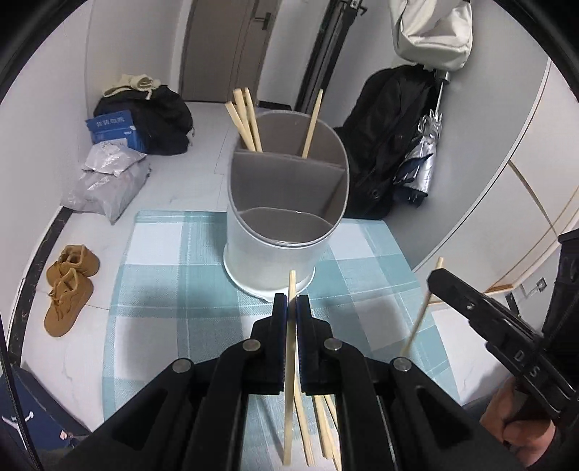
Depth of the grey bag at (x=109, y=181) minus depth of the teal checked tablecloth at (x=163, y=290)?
approximately 0.471 metres
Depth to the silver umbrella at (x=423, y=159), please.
approximately 0.368 metres
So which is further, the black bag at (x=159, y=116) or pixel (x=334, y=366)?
the black bag at (x=159, y=116)
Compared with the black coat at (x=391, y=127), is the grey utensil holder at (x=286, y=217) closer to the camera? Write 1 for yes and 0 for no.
1
